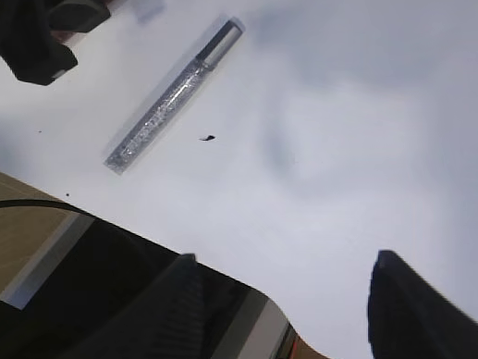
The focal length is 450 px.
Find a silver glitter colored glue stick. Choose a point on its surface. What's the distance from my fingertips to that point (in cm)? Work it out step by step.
Where the fingertips would meet: pixel (283, 265), depth: about 12.1 cm
Silver glitter colored glue stick: pixel (184, 87), depth: about 29.4 cm
Ahead = object depth - fingertip depth = 29.4 - 12.1 = 17.3 cm
Right of the fingertips: about -6.6 cm
Down from the fingertips: about -7.9 cm
Distance = sqrt(ahead^2 + right^2 + down^2) = sqrt(17.3^2 + (-6.6)^2 + (-7.9)^2) = 20.1 cm
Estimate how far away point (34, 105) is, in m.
0.321
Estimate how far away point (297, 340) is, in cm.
104.8
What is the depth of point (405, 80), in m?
0.288
